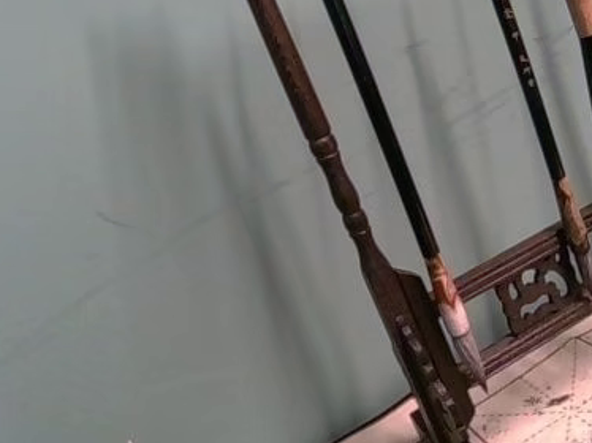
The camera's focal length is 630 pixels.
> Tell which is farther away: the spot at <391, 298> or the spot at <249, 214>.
the spot at <249, 214>
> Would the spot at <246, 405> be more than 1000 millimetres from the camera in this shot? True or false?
false
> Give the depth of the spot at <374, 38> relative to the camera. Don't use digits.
five hundred thirty-nine millimetres
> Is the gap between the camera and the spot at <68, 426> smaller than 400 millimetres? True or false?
false
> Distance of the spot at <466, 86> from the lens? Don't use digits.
five hundred sixty-nine millimetres
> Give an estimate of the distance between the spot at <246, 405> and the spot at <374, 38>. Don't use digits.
three hundred fifty-two millimetres
